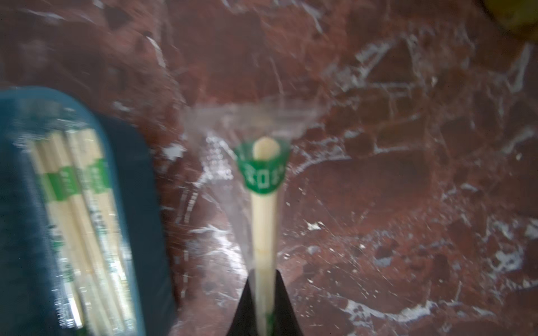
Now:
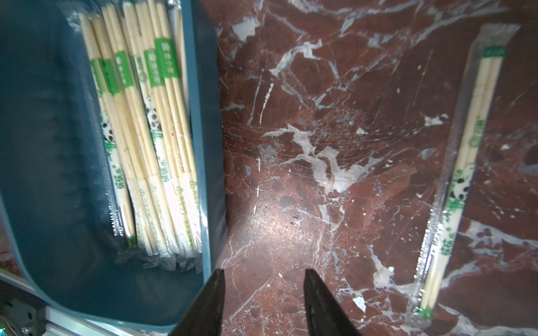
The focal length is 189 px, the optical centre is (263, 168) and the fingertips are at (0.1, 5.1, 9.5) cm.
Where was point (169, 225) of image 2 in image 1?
[117, 313]
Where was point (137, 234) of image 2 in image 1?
[86, 324]
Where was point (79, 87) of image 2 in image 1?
[27, 195]
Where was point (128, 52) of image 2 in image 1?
[73, 167]
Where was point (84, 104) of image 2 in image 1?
[31, 209]
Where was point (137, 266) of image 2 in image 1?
out of view
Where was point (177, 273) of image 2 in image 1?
out of view
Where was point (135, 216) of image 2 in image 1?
[84, 307]
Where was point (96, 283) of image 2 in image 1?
out of view
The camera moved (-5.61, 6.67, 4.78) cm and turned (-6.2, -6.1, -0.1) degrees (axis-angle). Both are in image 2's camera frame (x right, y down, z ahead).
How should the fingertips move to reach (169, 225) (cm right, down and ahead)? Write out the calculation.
Same point in image 1: (117, 313)
Lens distortion: small, but non-square pixels can throw off triangulation
Depth by eye ≈ 18.2 cm
Right of the camera ≈ -9.1 cm
Down from the camera ≈ 5.1 cm
From the fingertips = (right, down, depth) − fingertips = (-9.1, 5.1, 18.2) − (0.1, 5.1, 9.5) = (-9.2, 0.0, 8.7) cm
Between the fingers? no
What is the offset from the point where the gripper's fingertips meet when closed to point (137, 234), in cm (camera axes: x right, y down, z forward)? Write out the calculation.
Same point in image 1: (86, 324)
Lens distortion: small, but non-square pixels can throw off triangulation
Depth by eye ≈ 19.8 cm
Right of the camera ≈ -13.3 cm
Down from the camera ≈ 6.4 cm
From the fingertips = (right, down, depth) − fingertips = (-13.3, 6.4, 19.8) − (0.1, 5.1, 9.5) = (-13.4, 1.3, 10.3) cm
Between the fingers? no
